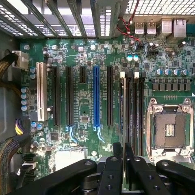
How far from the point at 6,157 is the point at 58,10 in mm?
162

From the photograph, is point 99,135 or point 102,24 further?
point 99,135

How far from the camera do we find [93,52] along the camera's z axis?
24.7cm

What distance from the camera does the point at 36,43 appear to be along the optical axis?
0.25 metres

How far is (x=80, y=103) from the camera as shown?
0.25 metres

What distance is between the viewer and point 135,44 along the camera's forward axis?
9.54 inches

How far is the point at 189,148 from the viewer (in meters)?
0.24

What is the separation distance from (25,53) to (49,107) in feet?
0.28

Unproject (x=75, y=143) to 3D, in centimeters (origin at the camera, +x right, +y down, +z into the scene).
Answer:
(-3.4, 7.2, 24.8)

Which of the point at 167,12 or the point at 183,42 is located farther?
the point at 183,42

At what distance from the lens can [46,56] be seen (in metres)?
0.25

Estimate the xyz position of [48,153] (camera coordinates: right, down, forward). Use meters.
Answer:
(-0.076, 0.088, 0.255)

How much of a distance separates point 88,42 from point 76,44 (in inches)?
0.76

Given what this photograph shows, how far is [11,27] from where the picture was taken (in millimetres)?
205

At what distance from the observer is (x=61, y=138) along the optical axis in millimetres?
254

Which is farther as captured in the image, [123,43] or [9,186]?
[123,43]

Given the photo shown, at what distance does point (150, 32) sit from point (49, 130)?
21.1 centimetres

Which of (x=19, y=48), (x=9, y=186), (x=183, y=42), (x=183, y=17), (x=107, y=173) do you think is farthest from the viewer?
(x=19, y=48)

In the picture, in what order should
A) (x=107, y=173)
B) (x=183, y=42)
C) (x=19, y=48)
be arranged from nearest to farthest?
(x=107, y=173) < (x=183, y=42) < (x=19, y=48)

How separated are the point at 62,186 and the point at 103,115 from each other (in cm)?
17.0

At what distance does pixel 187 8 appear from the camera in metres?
0.18

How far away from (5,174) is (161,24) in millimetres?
264

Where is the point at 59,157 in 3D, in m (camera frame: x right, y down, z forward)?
(-0.059, 0.093, 0.252)
